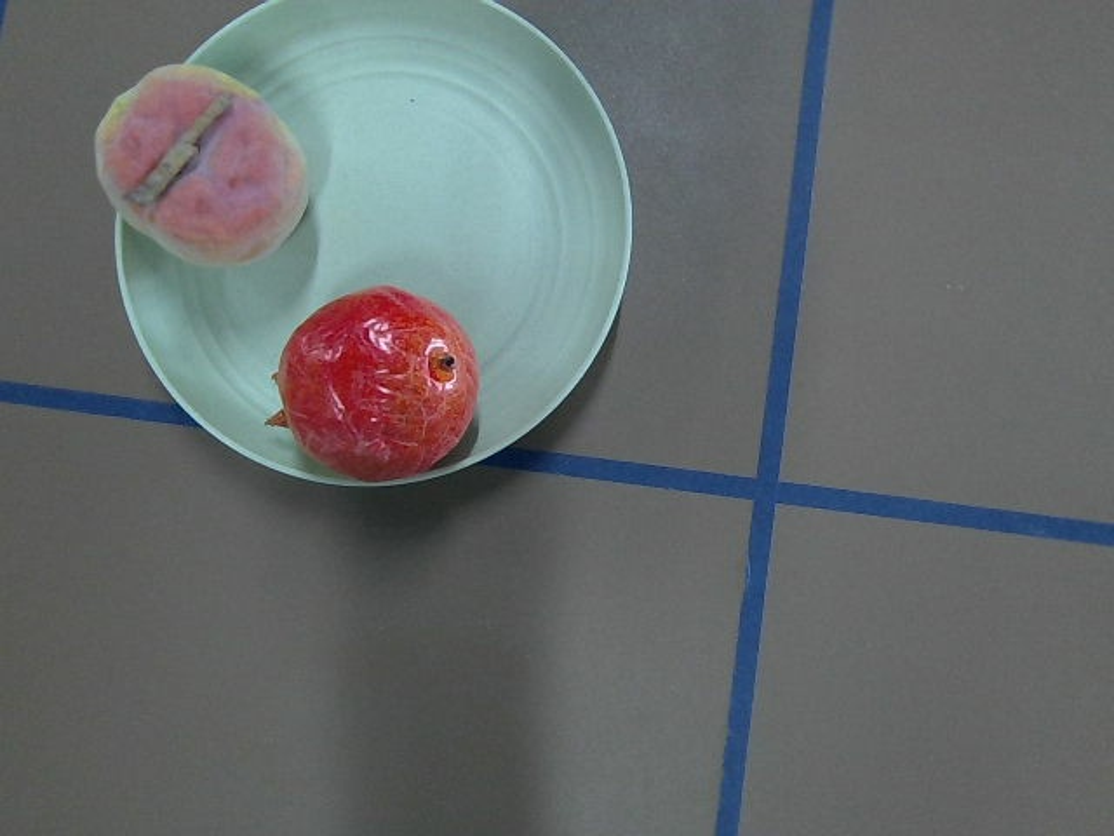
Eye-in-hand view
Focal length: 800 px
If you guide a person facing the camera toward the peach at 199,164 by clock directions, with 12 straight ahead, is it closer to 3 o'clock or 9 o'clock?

3 o'clock

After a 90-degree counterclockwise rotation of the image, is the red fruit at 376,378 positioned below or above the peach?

above

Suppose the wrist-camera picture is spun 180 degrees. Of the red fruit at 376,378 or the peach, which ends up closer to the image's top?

the red fruit

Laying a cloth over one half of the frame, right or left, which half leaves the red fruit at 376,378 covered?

left

